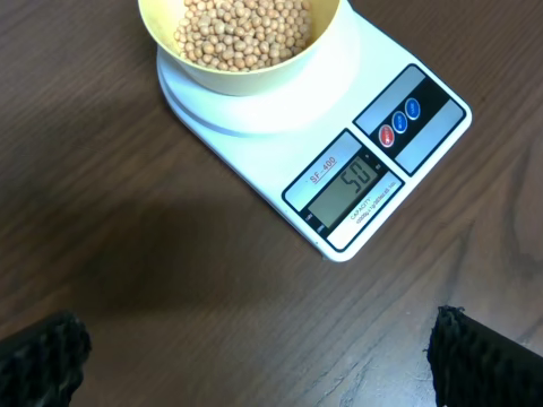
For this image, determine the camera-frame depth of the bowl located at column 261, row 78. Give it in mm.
about 205mm
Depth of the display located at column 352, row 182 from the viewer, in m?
about 0.247m
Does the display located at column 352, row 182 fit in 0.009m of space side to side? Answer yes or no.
no
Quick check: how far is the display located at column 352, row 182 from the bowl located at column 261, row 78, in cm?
about 9.2cm
